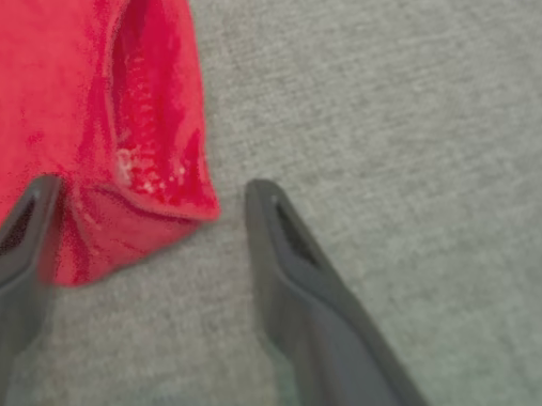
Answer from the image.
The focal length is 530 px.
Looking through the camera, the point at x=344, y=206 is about 10cm away.
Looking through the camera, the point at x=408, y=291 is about 10cm away.
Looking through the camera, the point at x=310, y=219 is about 10cm away.
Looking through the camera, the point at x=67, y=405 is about 8cm away.
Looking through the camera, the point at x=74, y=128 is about 10cm away.
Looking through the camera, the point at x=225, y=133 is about 10cm away.
